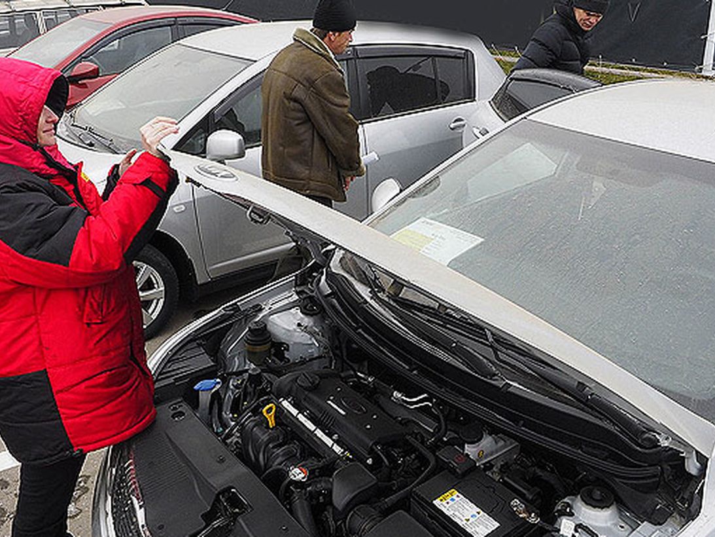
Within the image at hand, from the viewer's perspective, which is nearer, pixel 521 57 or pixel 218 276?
pixel 218 276

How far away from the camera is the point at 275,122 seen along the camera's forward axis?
362cm

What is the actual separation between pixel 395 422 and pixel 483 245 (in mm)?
682

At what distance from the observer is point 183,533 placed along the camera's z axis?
1.69 meters

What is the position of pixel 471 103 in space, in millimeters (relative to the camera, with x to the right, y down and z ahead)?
(820, -1188, 5133)

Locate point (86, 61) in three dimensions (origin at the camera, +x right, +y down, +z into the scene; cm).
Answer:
(-229, -175, 585)

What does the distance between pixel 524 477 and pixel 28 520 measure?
58.9 inches

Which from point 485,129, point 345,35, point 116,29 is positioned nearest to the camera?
point 345,35

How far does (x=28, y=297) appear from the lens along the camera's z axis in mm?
1841

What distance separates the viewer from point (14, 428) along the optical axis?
6.44ft

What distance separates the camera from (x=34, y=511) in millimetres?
2119

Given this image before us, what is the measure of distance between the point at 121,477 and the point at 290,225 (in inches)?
34.0

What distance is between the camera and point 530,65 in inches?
197

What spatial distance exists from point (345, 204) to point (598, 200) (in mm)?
2183

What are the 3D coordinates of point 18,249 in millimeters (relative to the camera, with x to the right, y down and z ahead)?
(-851, -49, 1730)

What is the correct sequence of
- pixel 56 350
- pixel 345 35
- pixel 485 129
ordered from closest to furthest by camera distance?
1. pixel 56 350
2. pixel 345 35
3. pixel 485 129

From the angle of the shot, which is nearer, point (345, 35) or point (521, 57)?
point (345, 35)

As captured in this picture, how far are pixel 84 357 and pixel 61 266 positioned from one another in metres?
0.31

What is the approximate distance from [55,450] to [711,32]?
27.5 feet

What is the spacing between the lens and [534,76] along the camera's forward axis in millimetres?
4578

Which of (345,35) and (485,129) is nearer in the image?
(345,35)

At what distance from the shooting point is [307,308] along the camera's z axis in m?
2.59

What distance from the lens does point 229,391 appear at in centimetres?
233
